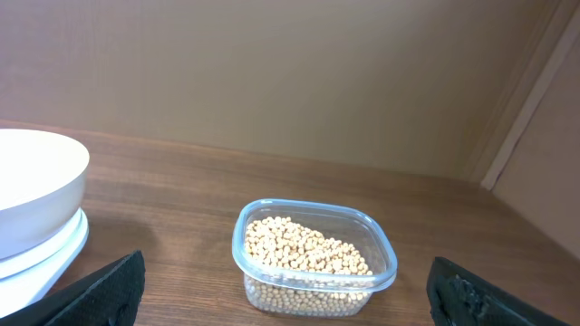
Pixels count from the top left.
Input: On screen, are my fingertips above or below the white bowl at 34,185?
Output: below
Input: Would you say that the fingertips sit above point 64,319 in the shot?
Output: yes
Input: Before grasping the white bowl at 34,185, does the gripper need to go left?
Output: yes
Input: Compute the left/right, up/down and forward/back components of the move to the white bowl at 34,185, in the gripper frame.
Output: 281 millimetres left, 86 millimetres down, 209 millimetres forward
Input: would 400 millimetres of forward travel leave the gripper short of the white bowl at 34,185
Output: no
